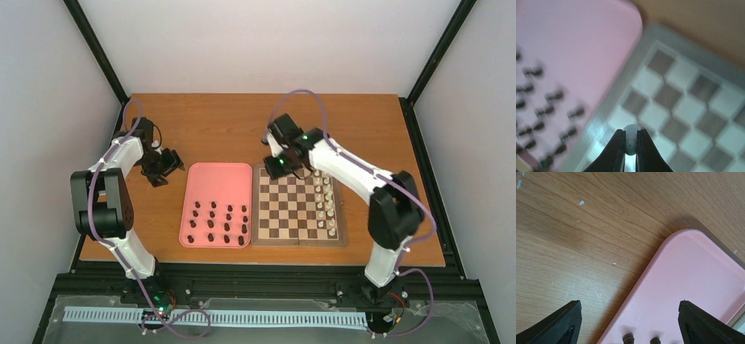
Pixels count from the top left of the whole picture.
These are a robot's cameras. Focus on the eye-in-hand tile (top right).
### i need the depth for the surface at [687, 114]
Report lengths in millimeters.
Around 177 millimeters.

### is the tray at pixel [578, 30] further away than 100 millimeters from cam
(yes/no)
Yes.

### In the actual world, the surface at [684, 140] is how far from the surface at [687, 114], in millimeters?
About 32 millimeters apart.

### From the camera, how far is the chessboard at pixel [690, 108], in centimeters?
The camera is 17.6 centimeters from the chessboard at pixel [690, 108].

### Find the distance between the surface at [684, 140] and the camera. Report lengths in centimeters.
Estimated at 17.8 centimeters.

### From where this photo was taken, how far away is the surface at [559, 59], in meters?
Looks like 0.238 meters.

